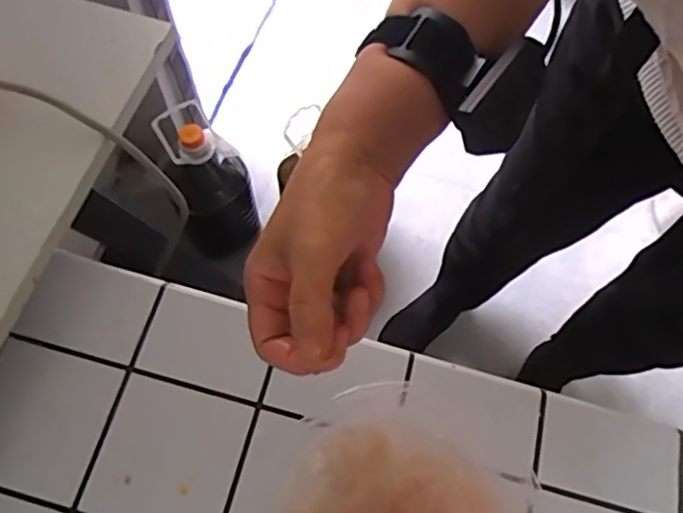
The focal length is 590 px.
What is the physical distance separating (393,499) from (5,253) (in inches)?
14.12

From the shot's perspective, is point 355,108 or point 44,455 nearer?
point 355,108

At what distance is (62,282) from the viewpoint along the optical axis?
0.442 metres

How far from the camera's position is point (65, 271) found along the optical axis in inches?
17.46

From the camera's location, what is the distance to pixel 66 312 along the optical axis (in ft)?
1.458

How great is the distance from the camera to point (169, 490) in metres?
0.397

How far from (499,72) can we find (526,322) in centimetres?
82.8

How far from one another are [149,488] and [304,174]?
24.3cm

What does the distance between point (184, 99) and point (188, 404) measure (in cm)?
58.9

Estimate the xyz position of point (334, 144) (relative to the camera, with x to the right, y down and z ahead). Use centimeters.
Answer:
(-0.4, -5.9, 31.4)

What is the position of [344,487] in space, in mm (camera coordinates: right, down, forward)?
(2, 141, 364)

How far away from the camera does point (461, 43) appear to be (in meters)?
0.333

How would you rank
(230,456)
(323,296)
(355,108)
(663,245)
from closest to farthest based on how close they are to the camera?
(323,296) < (355,108) < (230,456) < (663,245)

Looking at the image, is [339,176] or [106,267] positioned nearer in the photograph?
[339,176]

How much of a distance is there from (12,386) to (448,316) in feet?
2.539

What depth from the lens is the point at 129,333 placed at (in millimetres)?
456

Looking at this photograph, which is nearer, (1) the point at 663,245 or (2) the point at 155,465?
(2) the point at 155,465

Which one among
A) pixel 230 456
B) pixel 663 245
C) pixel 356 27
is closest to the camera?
pixel 230 456

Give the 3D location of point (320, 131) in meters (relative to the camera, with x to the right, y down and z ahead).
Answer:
(-0.011, -0.068, 0.321)

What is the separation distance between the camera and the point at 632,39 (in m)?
0.377

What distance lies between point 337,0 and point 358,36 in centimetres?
10.6

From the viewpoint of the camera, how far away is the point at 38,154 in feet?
1.457

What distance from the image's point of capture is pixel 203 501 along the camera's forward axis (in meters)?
0.395
